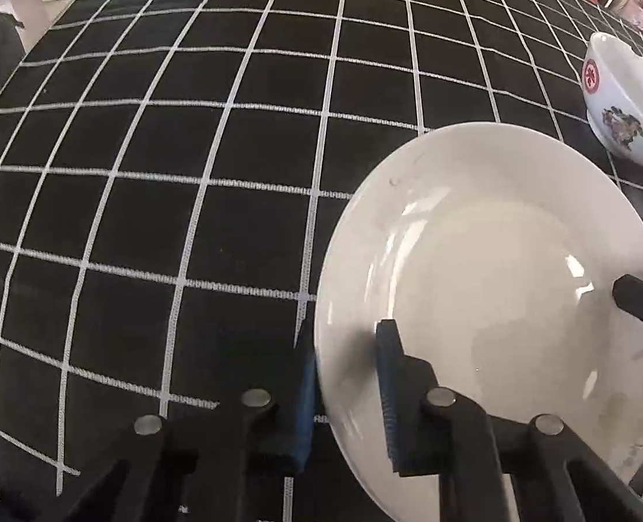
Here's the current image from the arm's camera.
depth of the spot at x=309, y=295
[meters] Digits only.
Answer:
0.140
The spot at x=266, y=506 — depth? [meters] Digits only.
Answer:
0.111
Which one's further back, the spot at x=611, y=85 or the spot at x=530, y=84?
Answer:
spot at x=530, y=84
